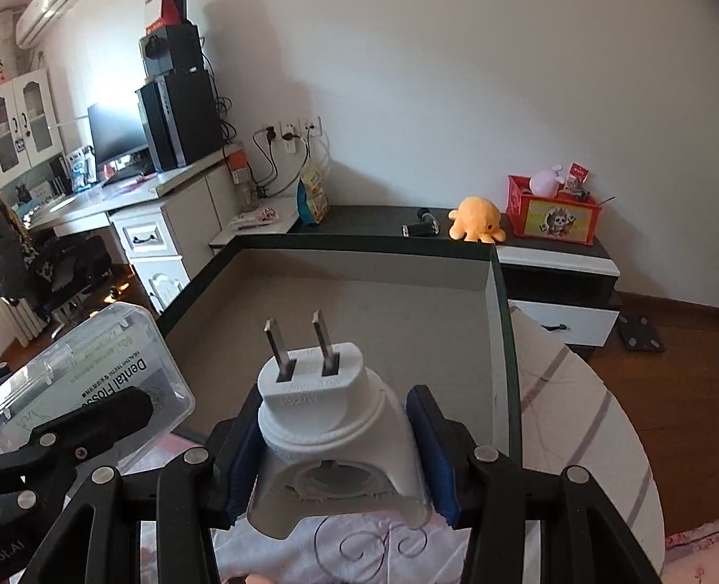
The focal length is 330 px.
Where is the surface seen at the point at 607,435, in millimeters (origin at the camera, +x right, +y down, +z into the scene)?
(189, 102, 177)

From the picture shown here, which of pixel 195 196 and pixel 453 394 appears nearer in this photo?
pixel 453 394

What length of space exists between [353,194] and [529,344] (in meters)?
1.155

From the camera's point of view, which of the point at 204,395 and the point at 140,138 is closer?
the point at 204,395

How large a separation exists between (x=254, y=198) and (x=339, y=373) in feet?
4.444

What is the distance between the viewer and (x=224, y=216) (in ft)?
3.939

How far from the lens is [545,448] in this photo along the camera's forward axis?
0.597 feet

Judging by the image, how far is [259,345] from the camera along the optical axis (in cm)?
28.3

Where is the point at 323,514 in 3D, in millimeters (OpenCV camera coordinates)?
(-10, 71, 88)

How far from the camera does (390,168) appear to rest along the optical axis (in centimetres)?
121.5

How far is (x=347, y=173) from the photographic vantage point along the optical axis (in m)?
1.265

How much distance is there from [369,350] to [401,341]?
29 millimetres

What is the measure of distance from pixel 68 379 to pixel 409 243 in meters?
0.288

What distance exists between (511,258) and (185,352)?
0.943 meters

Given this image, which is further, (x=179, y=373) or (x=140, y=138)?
(x=140, y=138)

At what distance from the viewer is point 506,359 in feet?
0.650

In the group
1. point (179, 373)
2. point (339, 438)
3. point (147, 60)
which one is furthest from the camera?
point (147, 60)

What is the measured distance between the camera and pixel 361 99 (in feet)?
3.512

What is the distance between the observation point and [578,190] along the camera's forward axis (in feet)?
3.269

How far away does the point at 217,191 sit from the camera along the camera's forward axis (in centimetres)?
114.5

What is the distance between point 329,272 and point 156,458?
248mm

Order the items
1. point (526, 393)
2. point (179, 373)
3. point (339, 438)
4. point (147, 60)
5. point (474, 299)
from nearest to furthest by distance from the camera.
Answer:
point (339, 438)
point (179, 373)
point (526, 393)
point (474, 299)
point (147, 60)

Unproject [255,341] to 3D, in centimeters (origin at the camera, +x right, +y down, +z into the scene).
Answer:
(-9.4, 4.5, 28.6)
